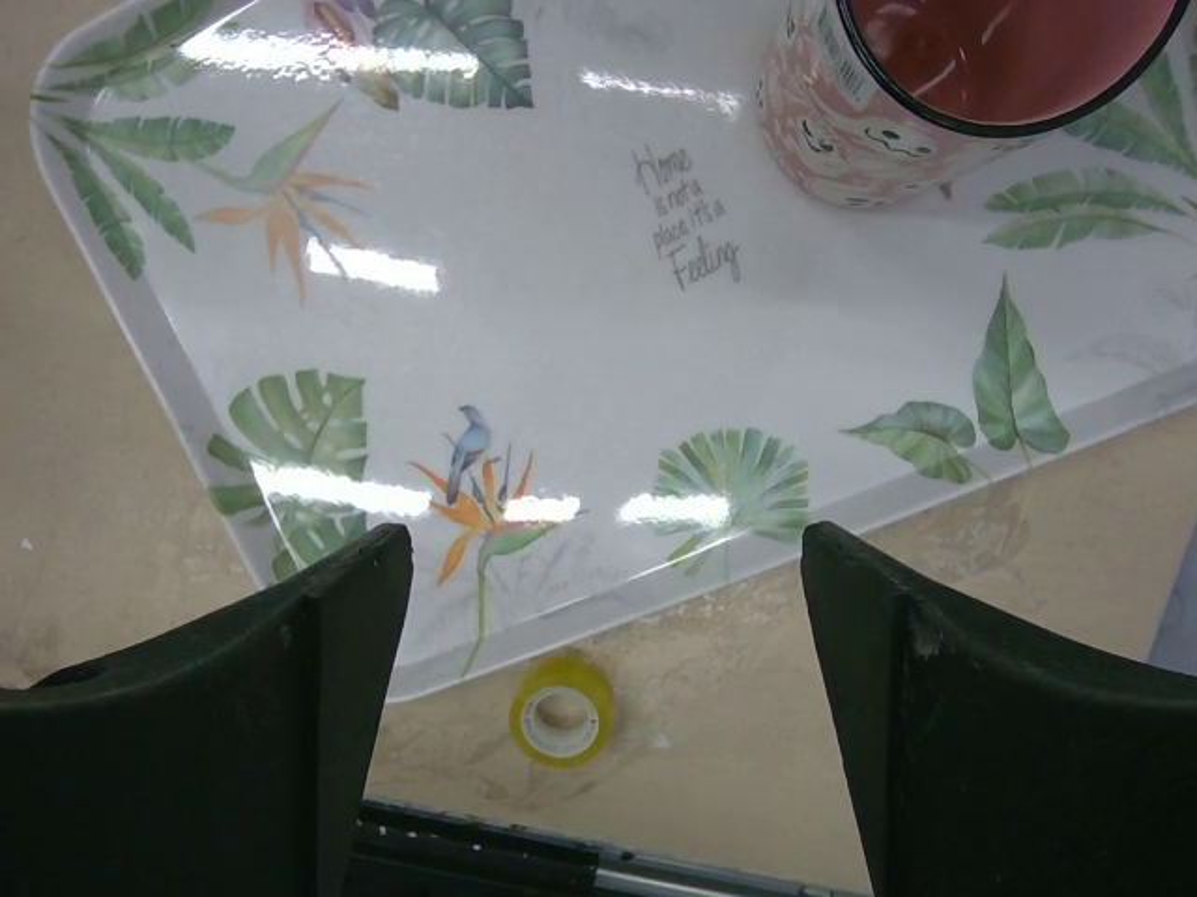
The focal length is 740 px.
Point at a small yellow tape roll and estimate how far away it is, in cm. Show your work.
Location: (567, 677)
Edge pixels: (541, 761), (589, 664)
Size in pixels = √((589 - 541)² + (761 - 664)²) = 108 px
Real size ≈ 5.0 cm
Distance from the camera = focal length · real size / size in pixels = 740 · 5.0 / 108 = 34.3 cm
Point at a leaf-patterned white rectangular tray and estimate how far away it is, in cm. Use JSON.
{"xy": [472, 271], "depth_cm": 30.6}
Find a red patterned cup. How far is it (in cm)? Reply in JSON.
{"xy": [887, 98], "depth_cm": 17.8}
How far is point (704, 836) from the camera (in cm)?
36.1
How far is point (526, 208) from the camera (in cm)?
30.0
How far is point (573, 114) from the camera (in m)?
0.292
